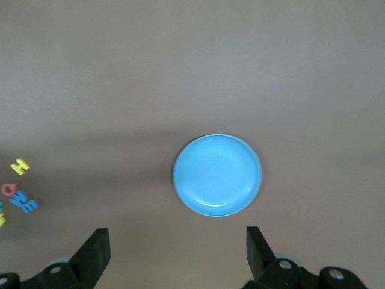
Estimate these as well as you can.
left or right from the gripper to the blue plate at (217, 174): right
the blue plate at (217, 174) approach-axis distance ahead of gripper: 379 millimetres
